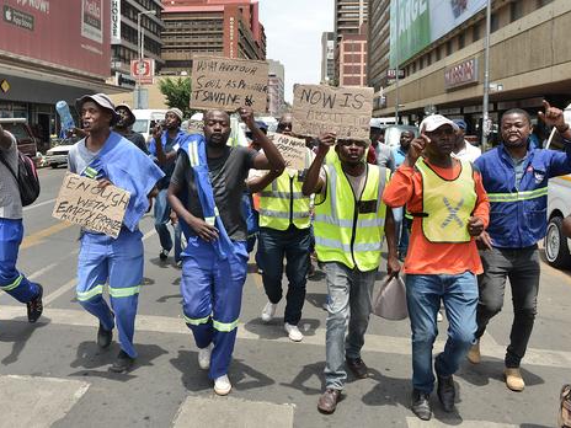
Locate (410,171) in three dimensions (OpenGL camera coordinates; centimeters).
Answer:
(75, 26, -369)

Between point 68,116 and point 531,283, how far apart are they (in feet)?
18.0

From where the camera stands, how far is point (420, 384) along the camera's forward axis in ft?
12.2

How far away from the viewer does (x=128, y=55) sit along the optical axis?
250 feet

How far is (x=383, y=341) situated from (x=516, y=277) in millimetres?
1376

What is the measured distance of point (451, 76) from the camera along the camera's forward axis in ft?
130

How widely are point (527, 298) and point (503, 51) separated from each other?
28685 mm

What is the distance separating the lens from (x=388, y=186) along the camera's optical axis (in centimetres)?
375

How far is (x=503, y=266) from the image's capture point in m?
4.15

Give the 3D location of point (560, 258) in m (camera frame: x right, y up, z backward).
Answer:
(3.67, -0.60, -8.29)

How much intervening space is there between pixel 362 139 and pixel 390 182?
0.41 meters

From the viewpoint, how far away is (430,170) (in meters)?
3.68

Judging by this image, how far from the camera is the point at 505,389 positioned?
13.9ft

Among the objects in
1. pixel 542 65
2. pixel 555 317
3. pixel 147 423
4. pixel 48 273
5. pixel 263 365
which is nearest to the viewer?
pixel 147 423

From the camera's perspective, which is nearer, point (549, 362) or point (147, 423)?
point (147, 423)

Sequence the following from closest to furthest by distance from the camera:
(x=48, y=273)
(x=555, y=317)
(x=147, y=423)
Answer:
(x=147, y=423), (x=555, y=317), (x=48, y=273)

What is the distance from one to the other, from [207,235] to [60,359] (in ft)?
5.37

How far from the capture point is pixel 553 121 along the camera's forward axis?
3.98 m

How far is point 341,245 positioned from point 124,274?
1506 mm

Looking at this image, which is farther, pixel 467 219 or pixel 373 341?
pixel 373 341

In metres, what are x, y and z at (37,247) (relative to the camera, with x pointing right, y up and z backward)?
(-3.71, -0.51, -8.88)

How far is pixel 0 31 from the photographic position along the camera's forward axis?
28.8 m

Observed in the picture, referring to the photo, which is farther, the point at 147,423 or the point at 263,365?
the point at 263,365
